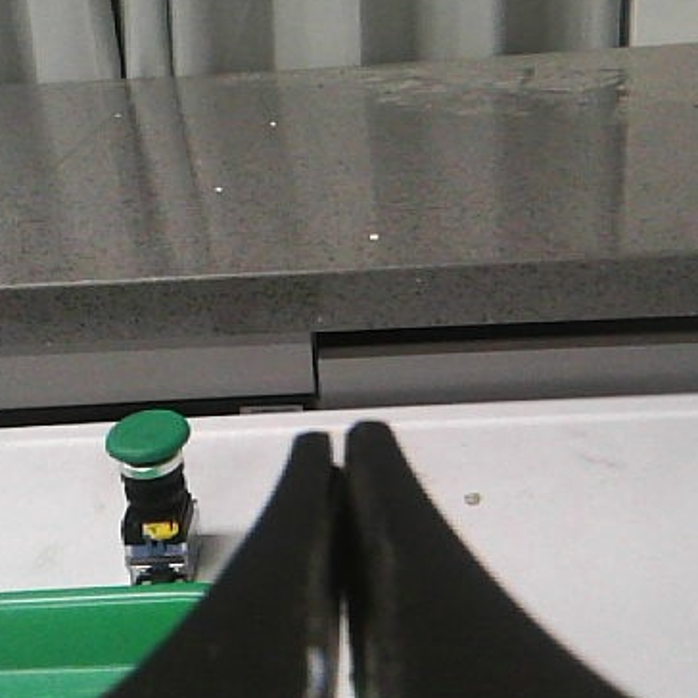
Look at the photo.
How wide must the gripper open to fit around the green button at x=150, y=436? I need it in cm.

around 3.7 centimetres

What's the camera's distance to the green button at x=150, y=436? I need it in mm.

around 429 millimetres

